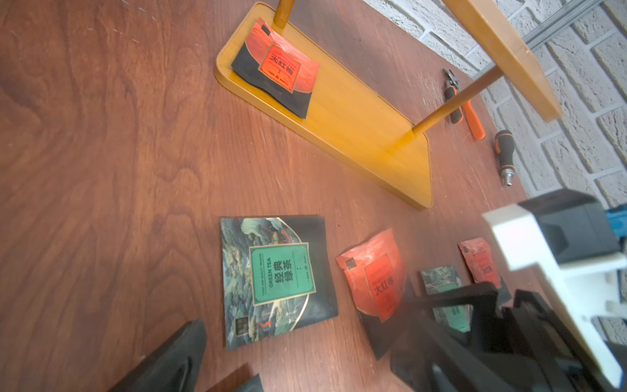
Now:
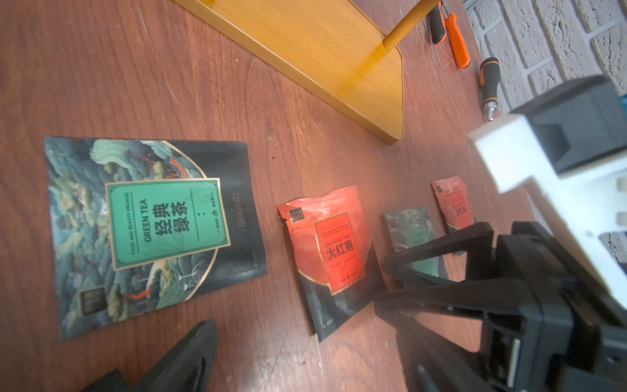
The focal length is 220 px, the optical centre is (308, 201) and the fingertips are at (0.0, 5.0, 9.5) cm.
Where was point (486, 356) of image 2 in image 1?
out of view
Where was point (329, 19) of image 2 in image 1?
[373, 119]
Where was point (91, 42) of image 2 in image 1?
[239, 156]
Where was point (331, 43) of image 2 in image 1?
[376, 137]
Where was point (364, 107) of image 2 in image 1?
[401, 183]
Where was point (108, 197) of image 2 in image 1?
[250, 256]
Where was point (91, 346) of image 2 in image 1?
[239, 357]
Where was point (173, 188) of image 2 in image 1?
[283, 250]
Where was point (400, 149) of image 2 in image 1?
[430, 214]
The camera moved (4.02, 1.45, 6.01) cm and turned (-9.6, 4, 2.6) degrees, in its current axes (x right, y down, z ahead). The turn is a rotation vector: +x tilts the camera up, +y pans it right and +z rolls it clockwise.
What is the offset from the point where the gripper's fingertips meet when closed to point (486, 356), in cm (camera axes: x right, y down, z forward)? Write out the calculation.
Same point in image 1: out of view, so can't triangulate
Depth ~ 12.0 cm
Right of the camera ~ 9.8 cm
Down from the camera ~ 8.0 cm
Offset = (right, down, depth) - fingertips = (9.8, 8.0, 12.0) - (0.0, 5.0, 9.5) = (9.8, 3.0, 2.5) cm
Would the fingertips close on that exact spot? no
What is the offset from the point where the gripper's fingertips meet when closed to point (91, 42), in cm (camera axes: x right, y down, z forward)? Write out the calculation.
Same point in image 1: (239, 156)
Lens distortion: small
With the camera's turn undone = (239, 156) rotated by (9.6, -4, -2.6) degrees = (215, 118)
Parallax in x = 215 - 91 = 124 px
Pixels from centre = 215 - 308 = -93 px
Depth = (focal length * move right - pixels from centre * move ahead) / parallax = (220 * 4.02 - (-93) * 6.01) / 124 = (884.4 - (-558.93)) / 124 = 1443.33 / 124 = 11.6 cm
Right of the camera ~ -11.5 cm
Down from the camera ~ -7.9 cm
Offset = (right, down, depth) - fingertips = (-11.5, -7.9, 11.6) - (0.0, 5.0, 9.5) = (-11.5, -12.9, 2.1) cm
Would the fingertips close on that exact spot? no
